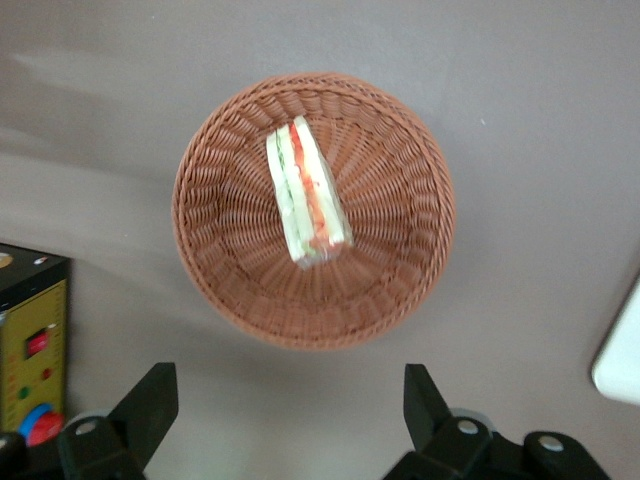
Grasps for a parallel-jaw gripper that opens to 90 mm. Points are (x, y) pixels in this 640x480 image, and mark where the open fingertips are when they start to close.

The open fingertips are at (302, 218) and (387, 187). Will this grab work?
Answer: No

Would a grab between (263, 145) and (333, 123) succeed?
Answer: No

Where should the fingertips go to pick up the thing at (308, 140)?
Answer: [[269, 230], [350, 199]]

